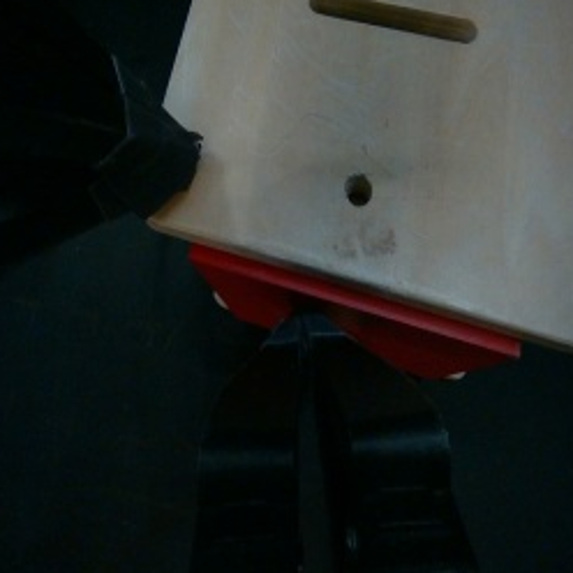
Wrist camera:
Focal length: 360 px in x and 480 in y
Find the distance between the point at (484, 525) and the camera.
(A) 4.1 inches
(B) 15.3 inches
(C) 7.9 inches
C

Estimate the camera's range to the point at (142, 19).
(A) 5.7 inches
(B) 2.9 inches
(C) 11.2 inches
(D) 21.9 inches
C

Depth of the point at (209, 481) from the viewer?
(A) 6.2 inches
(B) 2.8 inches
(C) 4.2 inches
B

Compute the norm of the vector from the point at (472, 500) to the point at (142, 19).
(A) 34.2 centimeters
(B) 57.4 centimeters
A

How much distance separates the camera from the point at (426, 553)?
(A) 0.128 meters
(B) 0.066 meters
B

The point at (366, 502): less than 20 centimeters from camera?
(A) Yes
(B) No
A

